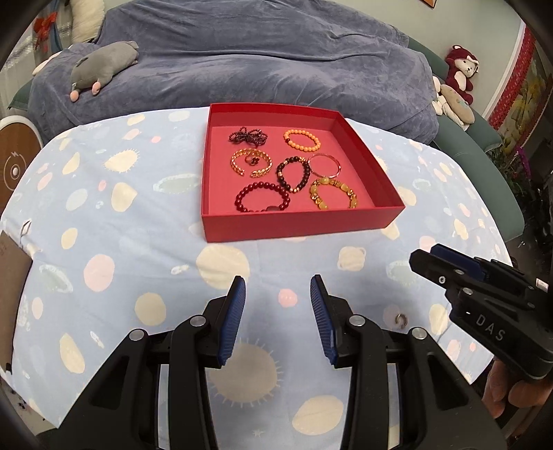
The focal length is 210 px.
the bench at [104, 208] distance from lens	21cm
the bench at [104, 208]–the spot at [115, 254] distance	8cm
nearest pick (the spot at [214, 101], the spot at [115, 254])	the spot at [115, 254]
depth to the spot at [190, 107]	68cm
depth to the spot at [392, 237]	27cm
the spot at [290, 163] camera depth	31cm
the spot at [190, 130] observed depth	33cm
